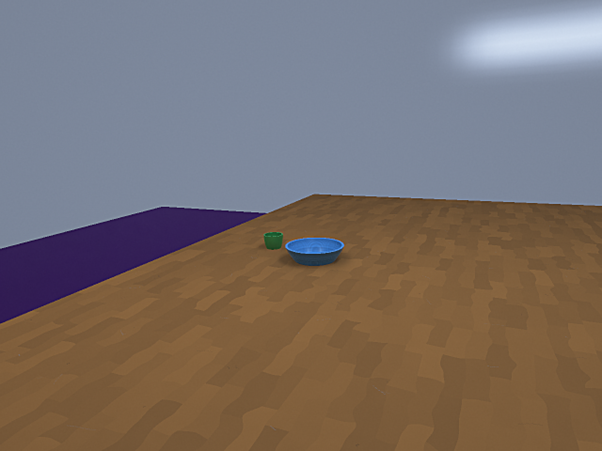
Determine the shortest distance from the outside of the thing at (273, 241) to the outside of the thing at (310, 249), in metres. 0.052
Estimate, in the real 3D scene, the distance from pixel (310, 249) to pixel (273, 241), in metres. 0.093
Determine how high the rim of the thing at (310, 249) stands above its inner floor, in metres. 0.028
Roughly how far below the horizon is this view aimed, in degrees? 13
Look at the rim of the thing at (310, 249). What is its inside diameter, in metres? 0.117
